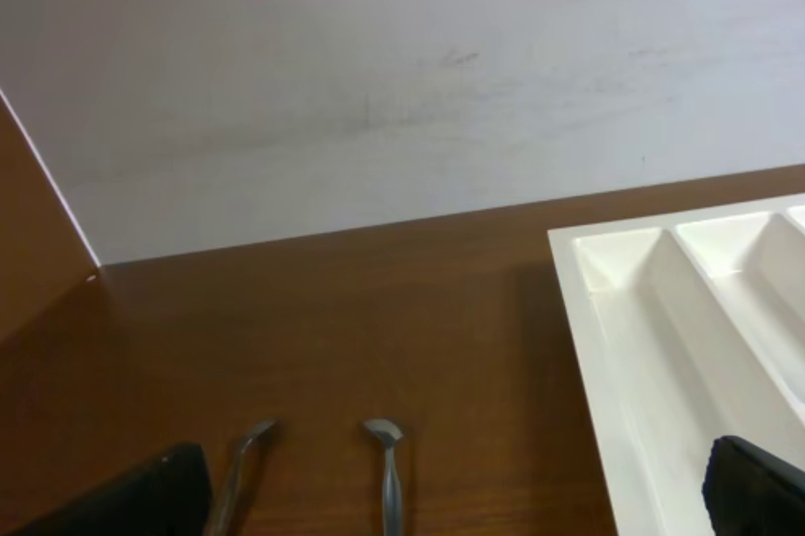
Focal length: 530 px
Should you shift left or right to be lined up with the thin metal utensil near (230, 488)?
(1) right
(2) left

(2) left

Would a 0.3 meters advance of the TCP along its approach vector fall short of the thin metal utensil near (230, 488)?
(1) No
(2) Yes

(1) No

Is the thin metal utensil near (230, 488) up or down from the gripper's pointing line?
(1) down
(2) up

(1) down

